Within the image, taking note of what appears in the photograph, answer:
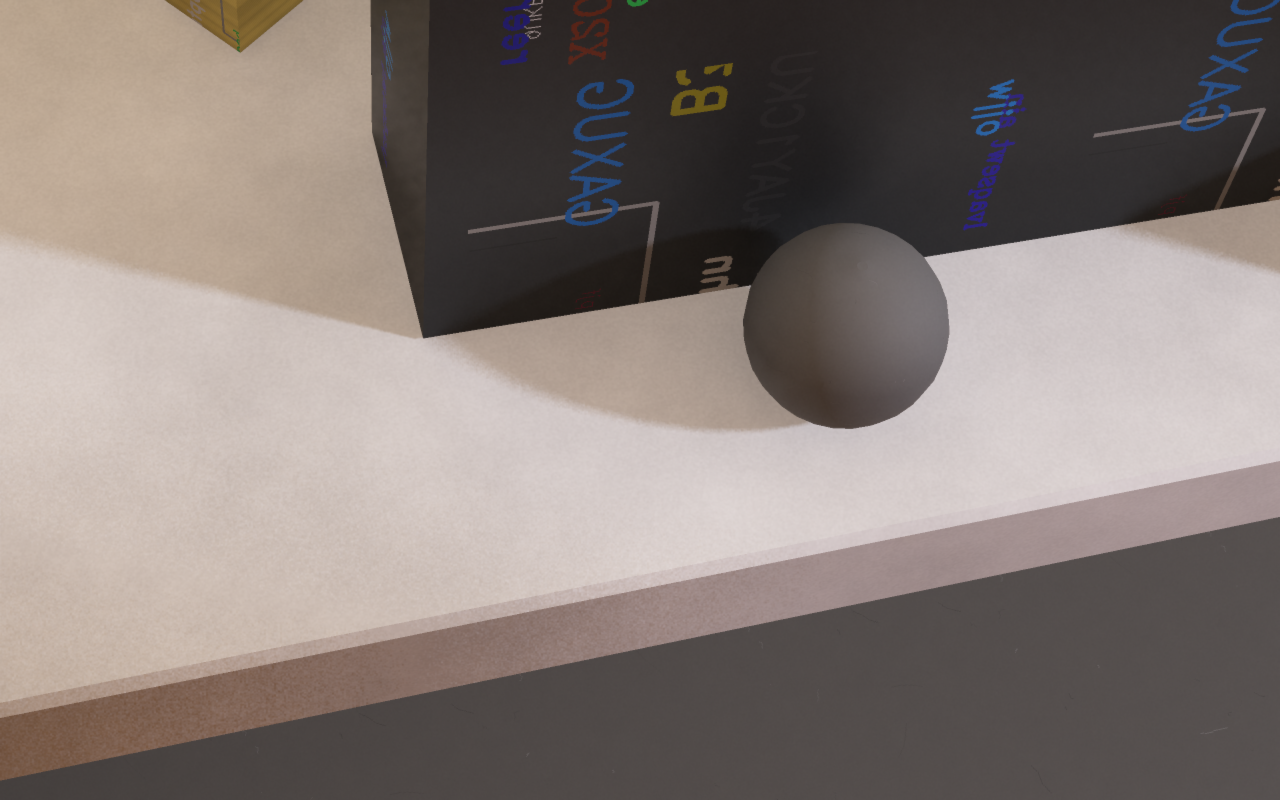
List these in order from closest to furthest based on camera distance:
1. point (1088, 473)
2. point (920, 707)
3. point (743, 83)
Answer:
point (743, 83) → point (1088, 473) → point (920, 707)

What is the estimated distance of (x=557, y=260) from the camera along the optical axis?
1.577 ft

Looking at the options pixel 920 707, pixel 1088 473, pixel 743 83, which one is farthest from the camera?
pixel 920 707

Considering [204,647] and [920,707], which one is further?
[920,707]

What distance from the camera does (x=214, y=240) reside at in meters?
0.501

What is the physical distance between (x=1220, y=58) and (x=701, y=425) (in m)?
0.123

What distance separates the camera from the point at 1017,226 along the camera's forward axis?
51.2cm

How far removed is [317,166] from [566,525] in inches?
3.88

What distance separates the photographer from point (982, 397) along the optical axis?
49.7 cm

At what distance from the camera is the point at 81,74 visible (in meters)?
0.521

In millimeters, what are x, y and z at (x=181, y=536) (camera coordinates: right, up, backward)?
(-86, -26, -465)

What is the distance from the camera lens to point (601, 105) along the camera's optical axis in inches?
17.43

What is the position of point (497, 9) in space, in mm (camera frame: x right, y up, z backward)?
(-24, 65, -414)

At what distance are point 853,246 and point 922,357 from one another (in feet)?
0.081

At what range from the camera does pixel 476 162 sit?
448 millimetres

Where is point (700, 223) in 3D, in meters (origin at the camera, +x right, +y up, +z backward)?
(0.012, 0.034, -0.482)

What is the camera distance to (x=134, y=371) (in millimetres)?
483

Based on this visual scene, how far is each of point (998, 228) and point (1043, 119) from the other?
3.5cm

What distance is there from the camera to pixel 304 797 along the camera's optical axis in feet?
4.344

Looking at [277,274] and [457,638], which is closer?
[457,638]

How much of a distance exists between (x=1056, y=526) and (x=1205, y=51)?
0.321 feet

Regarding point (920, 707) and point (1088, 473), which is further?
point (920, 707)

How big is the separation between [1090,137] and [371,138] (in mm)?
148
